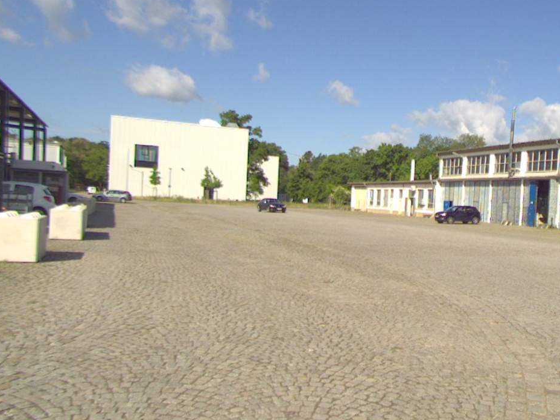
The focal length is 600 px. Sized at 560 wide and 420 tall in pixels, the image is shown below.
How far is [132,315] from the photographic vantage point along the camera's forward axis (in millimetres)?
7163

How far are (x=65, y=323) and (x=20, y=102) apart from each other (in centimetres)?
4205

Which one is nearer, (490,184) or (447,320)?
(447,320)

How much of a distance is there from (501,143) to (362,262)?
145 feet

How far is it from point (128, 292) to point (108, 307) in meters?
1.14

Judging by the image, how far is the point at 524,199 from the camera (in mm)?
51649

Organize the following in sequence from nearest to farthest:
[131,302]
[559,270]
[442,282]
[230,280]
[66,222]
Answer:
[131,302] → [230,280] → [442,282] → [559,270] → [66,222]

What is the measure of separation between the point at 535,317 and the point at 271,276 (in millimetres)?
5503

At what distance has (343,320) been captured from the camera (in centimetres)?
745

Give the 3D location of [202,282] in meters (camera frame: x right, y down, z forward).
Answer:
(-1.25, 1.17, 10.28)

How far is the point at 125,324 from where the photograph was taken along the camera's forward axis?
6.70 meters

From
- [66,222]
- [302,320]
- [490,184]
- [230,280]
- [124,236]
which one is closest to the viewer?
[302,320]

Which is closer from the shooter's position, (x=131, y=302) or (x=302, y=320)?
(x=302, y=320)

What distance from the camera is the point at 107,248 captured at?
15693mm

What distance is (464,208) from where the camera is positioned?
5154 centimetres

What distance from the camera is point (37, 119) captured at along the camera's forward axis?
2117 inches

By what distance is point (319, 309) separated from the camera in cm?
821

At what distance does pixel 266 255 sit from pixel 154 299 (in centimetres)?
805

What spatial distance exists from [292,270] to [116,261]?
356 cm

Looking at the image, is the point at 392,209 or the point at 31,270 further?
the point at 392,209

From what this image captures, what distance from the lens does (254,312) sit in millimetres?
7731

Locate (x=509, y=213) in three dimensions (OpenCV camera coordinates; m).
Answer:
(21.53, 0.25, 53.91)

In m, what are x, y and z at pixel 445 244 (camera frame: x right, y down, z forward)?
(6.37, 1.25, 22.32)
